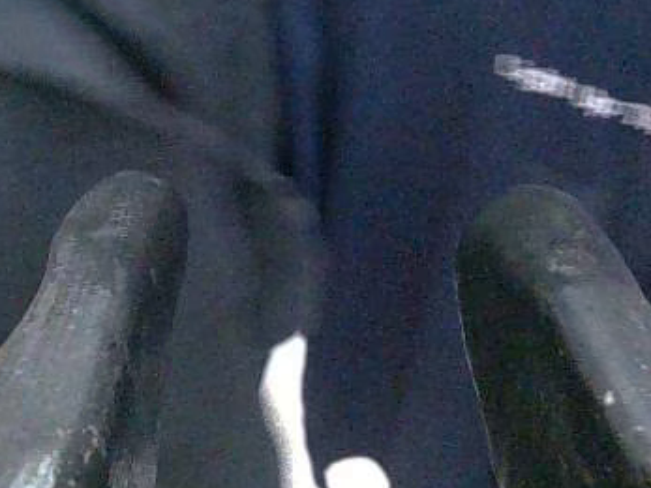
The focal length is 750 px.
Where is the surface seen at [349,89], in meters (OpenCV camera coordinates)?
(0.012, -0.073, 0.359)

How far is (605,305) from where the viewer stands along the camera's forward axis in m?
0.07

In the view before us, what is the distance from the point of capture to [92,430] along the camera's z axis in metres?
0.06

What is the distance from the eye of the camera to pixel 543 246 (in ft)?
0.27

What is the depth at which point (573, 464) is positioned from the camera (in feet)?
0.23

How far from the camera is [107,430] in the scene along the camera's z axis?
0.06 meters

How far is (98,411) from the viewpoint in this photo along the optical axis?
6.1 cm

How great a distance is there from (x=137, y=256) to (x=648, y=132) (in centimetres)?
26.4

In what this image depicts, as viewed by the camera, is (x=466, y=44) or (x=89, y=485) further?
(x=466, y=44)

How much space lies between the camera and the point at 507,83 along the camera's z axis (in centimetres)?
31.7

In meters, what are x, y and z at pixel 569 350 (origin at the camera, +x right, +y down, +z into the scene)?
(0.022, 0.010, 0.071)

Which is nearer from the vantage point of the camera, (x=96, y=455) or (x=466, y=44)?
(x=96, y=455)

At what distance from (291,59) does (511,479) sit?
29.3 centimetres

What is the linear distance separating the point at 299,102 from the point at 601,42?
5.47 inches

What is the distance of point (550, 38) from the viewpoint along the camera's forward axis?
296 mm

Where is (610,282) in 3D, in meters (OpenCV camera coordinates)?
(0.028, 0.004, 0.077)

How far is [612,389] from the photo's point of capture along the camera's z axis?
66mm

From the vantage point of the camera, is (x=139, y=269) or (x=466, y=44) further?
(x=466, y=44)

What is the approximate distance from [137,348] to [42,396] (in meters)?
0.01
